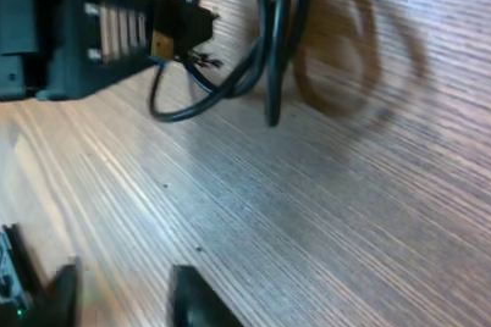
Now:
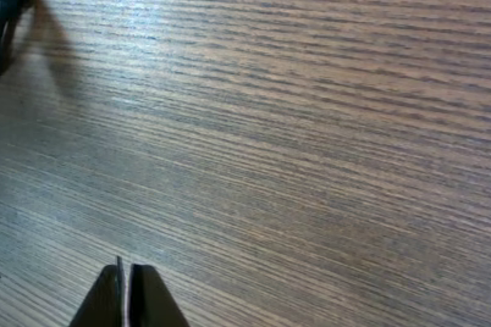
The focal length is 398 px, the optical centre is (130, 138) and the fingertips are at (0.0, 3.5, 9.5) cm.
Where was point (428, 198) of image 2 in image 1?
out of view
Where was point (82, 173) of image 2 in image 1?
[331, 201]
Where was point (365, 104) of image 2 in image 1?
out of view
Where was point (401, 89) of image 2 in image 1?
out of view
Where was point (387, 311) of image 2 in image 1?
out of view
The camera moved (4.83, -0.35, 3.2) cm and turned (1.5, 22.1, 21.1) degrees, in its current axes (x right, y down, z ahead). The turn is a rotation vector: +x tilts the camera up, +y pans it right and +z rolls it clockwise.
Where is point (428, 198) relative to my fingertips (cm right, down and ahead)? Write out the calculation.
In image 1: out of view, so can't triangulate
Depth ≈ 11.8 cm
Right of the camera ≈ 9.0 cm
Down from the camera ≈ 1.8 cm
Offset = (right, down, depth) − fingertips = (9.0, 1.8, 11.8) − (0.0, 3.5, 9.5) = (9.0, -1.7, 2.3) cm
Between the fingers? no
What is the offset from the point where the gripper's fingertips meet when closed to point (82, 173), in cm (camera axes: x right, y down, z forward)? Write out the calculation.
In image 1: (331, 201)
Lens distortion: small
With the camera's turn undone = (331, 201) rotated by (-1.5, -22.1, -21.1) degrees = (176, 162)
Parallax in x = 176 − 82 = 94 px
Pixels from centre = 176 − 130 = 46 px
Depth = (focal length × move right − pixels from centre × move ahead) / parallax = (398 × 4.83 − 46 × 3.2) / 94 = (1922.34 − 147.2) / 94 = 1775.14 / 94 = 18.9 cm
Right of the camera = (x − centre x) × depth / focal length = (82 − 130) × 18.9 / 398 = -2.3 cm
Down from the camera = (y − centre y) × depth / focal length = (173 − 138) × 18.9 / 398 = 1.7 cm
Offset = (right, down, depth) − fingertips = (-2.3, 1.7, 18.9) − (0.0, 3.5, 9.5) = (-2.3, -1.8, 9.4) cm
Between the fingers? no
